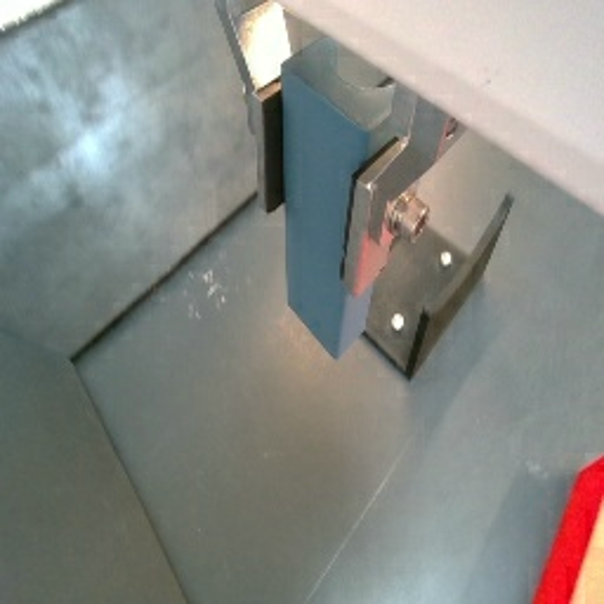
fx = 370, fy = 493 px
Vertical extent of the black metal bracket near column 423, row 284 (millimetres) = 72
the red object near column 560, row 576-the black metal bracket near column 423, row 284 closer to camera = red object
